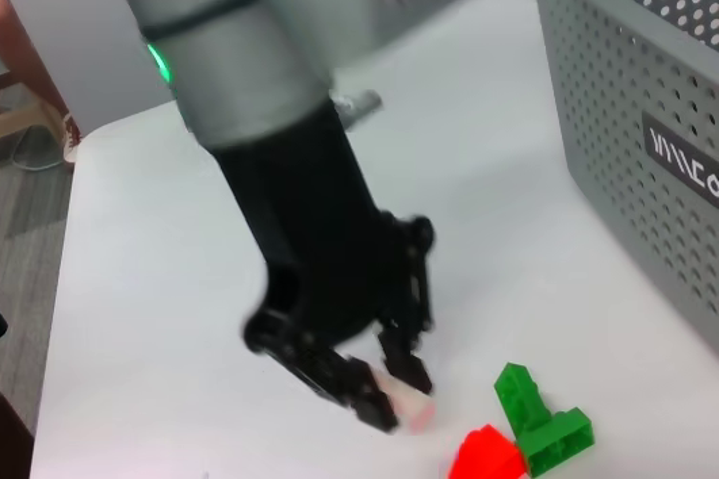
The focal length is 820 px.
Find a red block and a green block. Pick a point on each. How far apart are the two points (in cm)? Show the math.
Red block: pixel (486, 458), depth ~ 33.8 cm
Green block: pixel (535, 417), depth ~ 35.0 cm
Offset across the image ~ 2.7 cm
Depth offset = 35.0 - 33.8 = 1.2 cm
Total distance = sqrt(offset across the image**2 + depth offset**2) = sqrt(2.7**2 + 1.2**2) = 3.0 cm
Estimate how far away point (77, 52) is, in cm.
81.8
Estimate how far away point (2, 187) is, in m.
2.24
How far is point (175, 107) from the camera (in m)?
0.72
